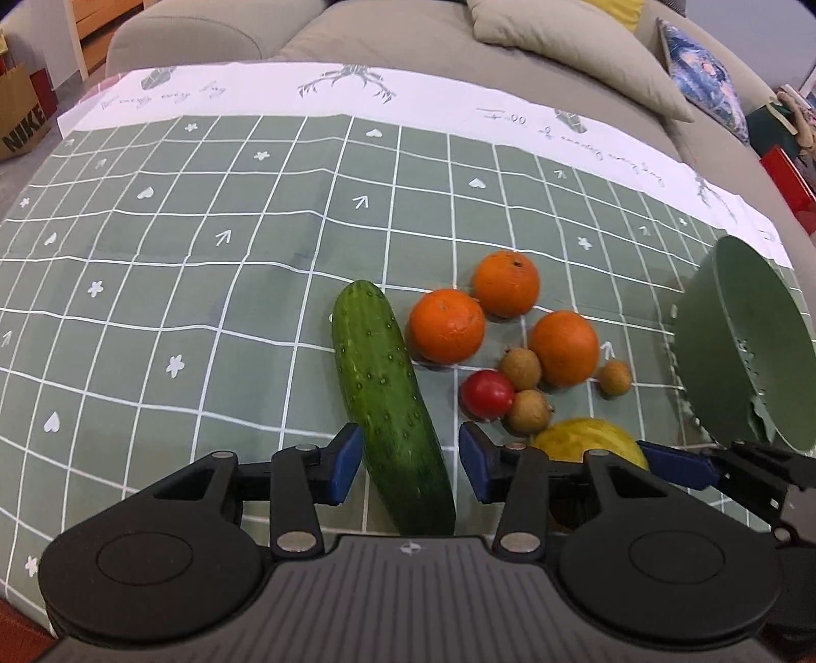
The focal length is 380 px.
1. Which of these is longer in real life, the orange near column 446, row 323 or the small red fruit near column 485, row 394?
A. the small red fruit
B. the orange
B.
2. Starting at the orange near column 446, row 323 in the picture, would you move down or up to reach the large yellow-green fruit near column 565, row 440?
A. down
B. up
A.
